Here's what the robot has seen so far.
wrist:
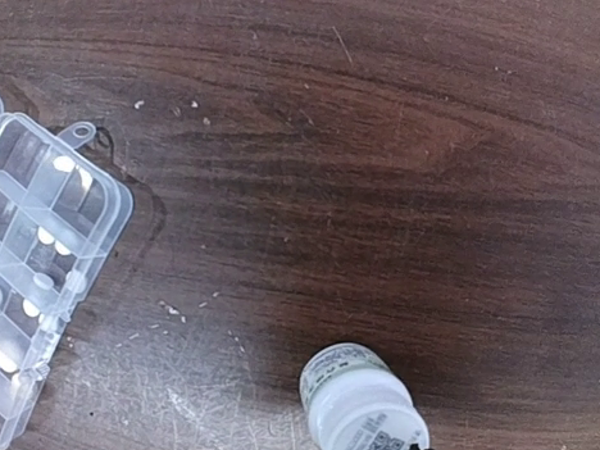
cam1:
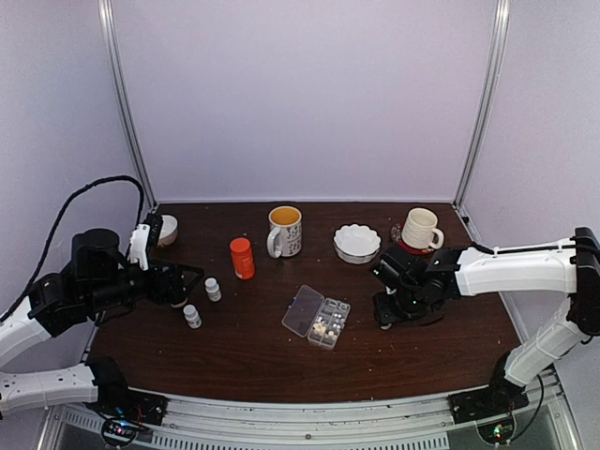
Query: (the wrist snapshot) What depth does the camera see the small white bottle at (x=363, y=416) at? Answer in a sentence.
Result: From the lens, the small white bottle at (x=363, y=416) is about 3.6 inches away.
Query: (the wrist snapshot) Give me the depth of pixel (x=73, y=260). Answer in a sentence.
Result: The depth at pixel (x=73, y=260) is 5.7 inches.
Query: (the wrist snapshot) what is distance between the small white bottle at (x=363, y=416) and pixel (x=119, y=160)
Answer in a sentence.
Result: The straight-line distance between the small white bottle at (x=363, y=416) and pixel (x=119, y=160) is 4.7 inches.
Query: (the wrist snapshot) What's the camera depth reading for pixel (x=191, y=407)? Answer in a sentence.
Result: In camera coordinates, pixel (x=191, y=407) has a depth of 5.7 inches.
